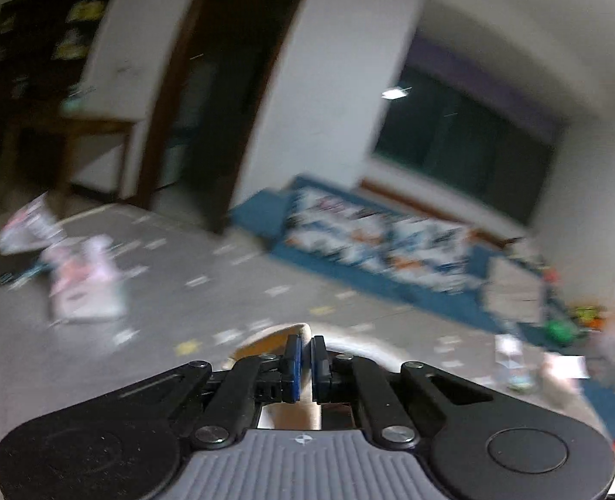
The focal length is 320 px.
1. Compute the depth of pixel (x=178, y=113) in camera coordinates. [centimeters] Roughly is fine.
235
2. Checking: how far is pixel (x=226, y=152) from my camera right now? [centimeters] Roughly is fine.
348
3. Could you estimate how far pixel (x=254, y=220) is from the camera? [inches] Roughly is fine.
56
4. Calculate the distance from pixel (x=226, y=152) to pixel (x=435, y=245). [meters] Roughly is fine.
2.56
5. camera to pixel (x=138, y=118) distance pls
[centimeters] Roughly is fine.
204
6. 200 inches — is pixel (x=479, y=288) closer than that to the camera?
Yes.
